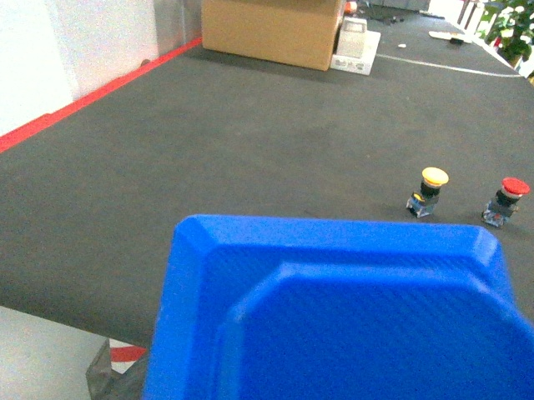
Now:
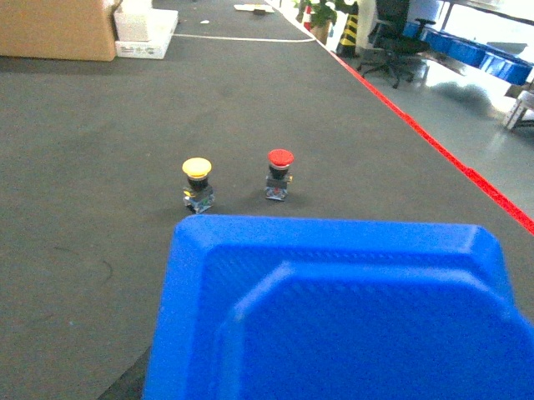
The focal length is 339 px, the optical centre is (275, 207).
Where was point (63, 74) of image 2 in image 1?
[291, 77]
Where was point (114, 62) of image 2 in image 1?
[328, 72]
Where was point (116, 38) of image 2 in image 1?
[334, 52]
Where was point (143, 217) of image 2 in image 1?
[371, 207]
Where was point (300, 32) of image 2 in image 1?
[503, 67]
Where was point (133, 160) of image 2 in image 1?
[356, 158]
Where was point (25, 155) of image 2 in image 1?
[273, 136]
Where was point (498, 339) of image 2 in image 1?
on the gripper
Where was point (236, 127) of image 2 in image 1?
[444, 149]
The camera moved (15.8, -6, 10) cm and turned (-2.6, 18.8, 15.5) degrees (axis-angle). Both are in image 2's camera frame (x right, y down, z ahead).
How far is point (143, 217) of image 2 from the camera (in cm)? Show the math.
Match in image 1: (371, 207)
Lens distortion: small
Corrected for the turn = (371, 207) rotated by (2.6, -18.8, -15.5) degrees = (253, 182)
Shift in x = 253 − 143 = 110 px
Pixels from centre = 253 − 275 = -22 px
Depth = (focal length × move right − pixels from centre × move ahead) / shift = (339 × 15.8 − (-22) × 10) / 110 = (5356.2 − (-220)) / 110 = 5576.2 / 110 = 50.7 cm
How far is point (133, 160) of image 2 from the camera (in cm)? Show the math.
Match in image 1: (356, 158)
Lens distortion: small
Corrected for the turn = (356, 158) rotated by (2.6, -18.8, -15.5) degrees = (227, 138)
Shift in x = 227 − 133 = 94 px
Pixels from centre = 227 − 275 = -48 px
Depth = (focal length × move right − pixels from centre × move ahead) / shift = (339 × 15.8 − (-48) × 10) / 94 = (5356.2 − (-480)) / 94 = 5836.2 / 94 = 62.1 cm
